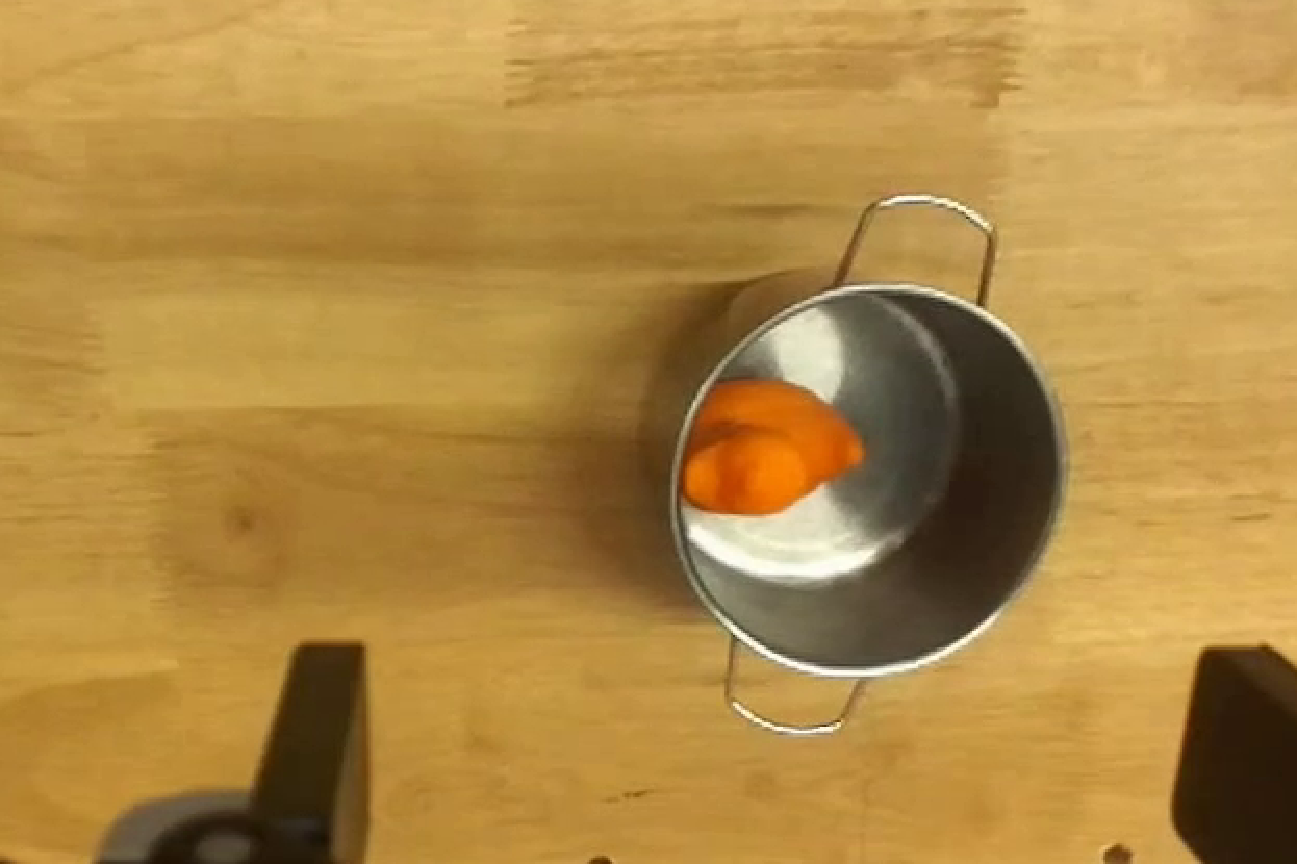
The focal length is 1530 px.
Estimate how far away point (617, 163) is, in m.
0.40
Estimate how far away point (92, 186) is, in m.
0.40
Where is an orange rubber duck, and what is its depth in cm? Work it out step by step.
Pixel: (775, 440)
Edge pixels: (688, 447), (862, 447)
Size in the image = 862 − 688 = 174 px
Actual size ≈ 4.8 cm
Depth = focal length × actual size / size in the image = 1530 × 4.8 / 174 = 42.2 cm
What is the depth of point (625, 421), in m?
0.42
